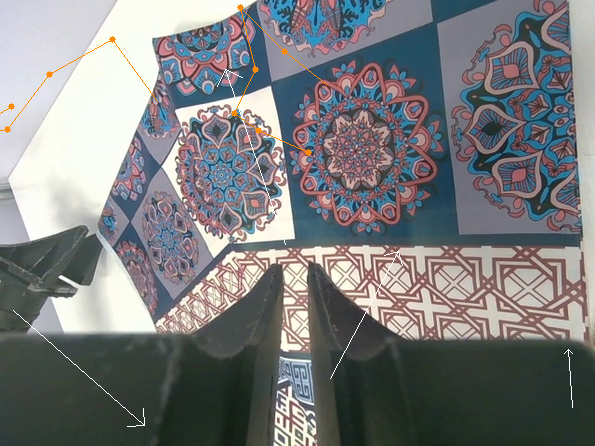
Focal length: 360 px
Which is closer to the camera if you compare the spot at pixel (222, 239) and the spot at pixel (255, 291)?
spot at pixel (255, 291)
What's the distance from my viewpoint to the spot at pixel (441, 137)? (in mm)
200
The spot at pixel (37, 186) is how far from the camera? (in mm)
654
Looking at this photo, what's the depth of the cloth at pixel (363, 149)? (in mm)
231
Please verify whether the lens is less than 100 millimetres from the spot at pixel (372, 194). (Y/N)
N
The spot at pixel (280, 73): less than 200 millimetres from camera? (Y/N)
N
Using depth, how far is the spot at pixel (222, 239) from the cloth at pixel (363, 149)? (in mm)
173
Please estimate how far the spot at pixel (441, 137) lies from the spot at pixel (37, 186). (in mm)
717
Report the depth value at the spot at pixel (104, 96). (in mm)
421
